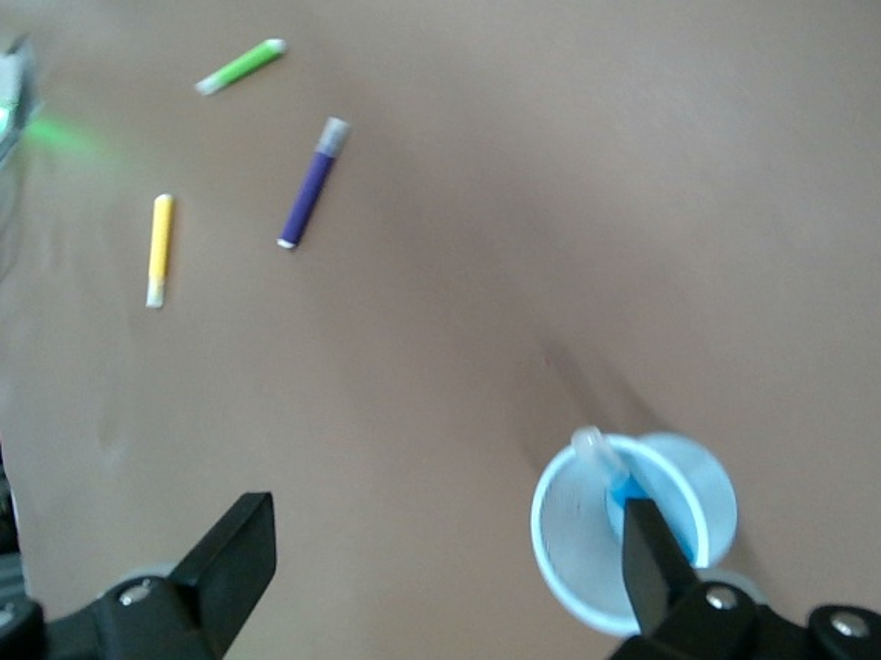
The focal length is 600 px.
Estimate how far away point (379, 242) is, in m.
0.51
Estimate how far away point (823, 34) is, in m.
0.35
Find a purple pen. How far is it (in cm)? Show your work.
Location: (334, 132)
Edges: (286, 249), (340, 120)
Span in the image = √((340 - 286)² + (249 - 120)²) = 140 px
Actual span ≈ 13.2 cm
Depth = focal length × actual span / span in the image = 600 × 13.2 / 140 = 56.6 cm
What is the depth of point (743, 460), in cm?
34.2
